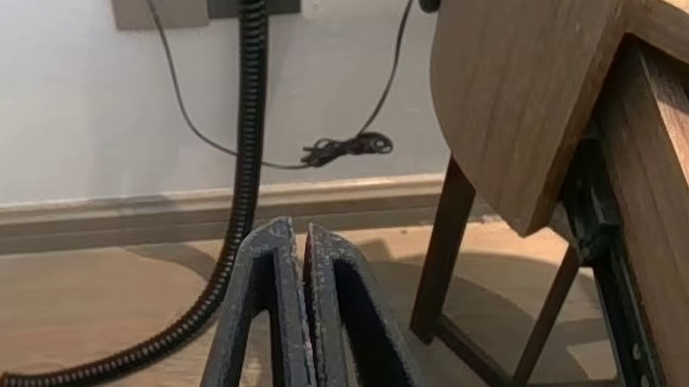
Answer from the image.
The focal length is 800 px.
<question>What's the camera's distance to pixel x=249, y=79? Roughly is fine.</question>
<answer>approximately 0.70 m</answer>
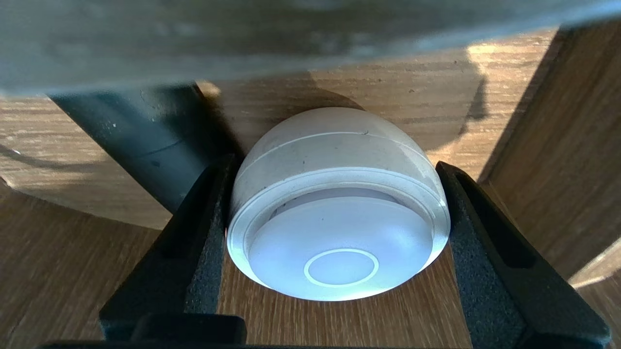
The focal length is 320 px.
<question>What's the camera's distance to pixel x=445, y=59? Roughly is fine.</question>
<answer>approximately 0.12 m</answer>
